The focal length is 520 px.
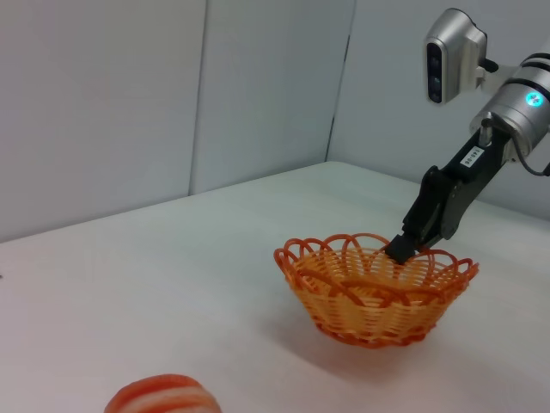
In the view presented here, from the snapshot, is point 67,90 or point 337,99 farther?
point 337,99

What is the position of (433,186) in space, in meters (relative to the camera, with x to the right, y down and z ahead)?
(0.124, -0.017, 0.396)

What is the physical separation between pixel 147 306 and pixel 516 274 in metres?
0.40

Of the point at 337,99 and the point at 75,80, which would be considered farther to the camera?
the point at 337,99

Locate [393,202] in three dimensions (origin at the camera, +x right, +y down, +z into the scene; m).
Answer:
(0.179, -0.009, 0.758)

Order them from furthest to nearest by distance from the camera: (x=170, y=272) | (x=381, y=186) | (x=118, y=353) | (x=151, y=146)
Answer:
(x=381, y=186)
(x=151, y=146)
(x=170, y=272)
(x=118, y=353)

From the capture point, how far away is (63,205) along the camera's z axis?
49.9 centimetres

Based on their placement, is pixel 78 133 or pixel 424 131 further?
pixel 424 131

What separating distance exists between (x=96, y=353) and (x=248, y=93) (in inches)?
16.98

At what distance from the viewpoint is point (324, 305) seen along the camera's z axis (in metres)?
0.35

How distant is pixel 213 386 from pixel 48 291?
15.9 centimetres

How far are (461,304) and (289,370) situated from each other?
8.27 inches

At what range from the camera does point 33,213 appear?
0.47m

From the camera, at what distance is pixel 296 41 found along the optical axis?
74.0 cm

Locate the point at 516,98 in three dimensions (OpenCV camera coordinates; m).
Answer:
(0.186, -0.083, 0.397)

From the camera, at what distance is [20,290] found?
0.39m

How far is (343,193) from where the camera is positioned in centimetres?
76.3

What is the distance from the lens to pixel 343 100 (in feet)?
3.01

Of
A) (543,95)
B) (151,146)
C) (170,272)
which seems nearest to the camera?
(543,95)

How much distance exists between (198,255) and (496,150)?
10.71 inches

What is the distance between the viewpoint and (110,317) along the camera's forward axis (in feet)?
1.24

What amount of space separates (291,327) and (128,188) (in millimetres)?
257

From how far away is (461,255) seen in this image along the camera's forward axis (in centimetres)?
59.6
